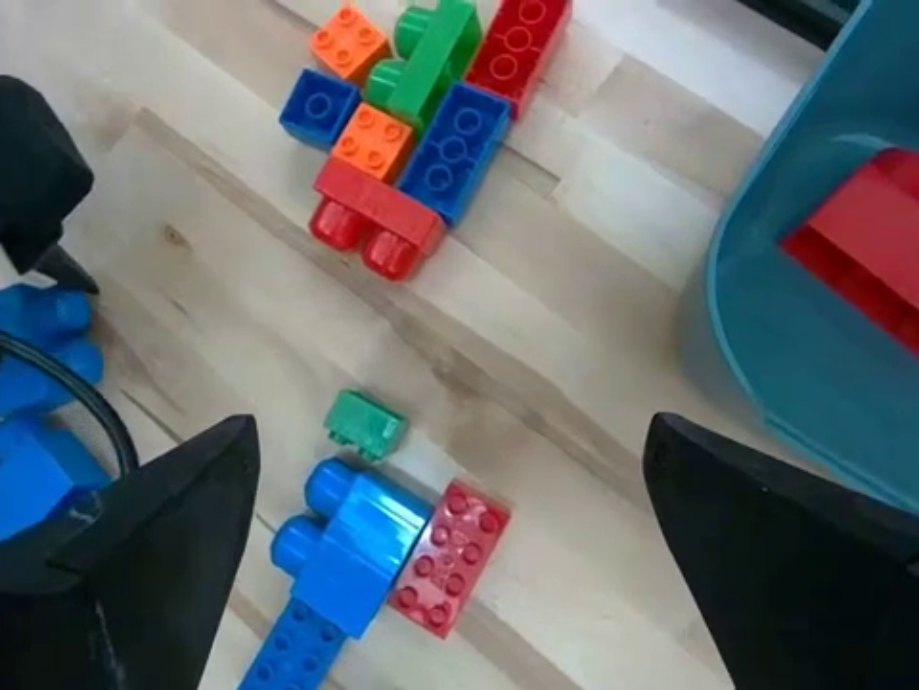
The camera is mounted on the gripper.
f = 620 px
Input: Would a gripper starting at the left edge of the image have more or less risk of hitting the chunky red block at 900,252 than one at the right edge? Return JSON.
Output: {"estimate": "less"}
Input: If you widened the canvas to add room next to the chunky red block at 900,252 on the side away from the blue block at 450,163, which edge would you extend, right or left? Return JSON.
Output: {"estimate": "right"}
